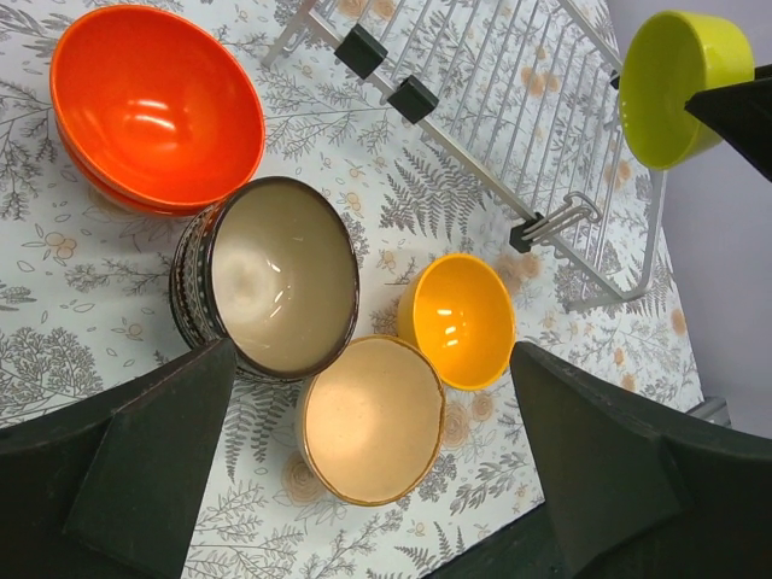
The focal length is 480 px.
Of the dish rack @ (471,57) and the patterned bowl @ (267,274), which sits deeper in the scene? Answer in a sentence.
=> I'd go with the dish rack.
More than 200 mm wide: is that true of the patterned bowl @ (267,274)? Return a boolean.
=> false
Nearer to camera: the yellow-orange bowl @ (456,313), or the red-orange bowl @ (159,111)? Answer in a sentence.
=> I'd say the red-orange bowl.
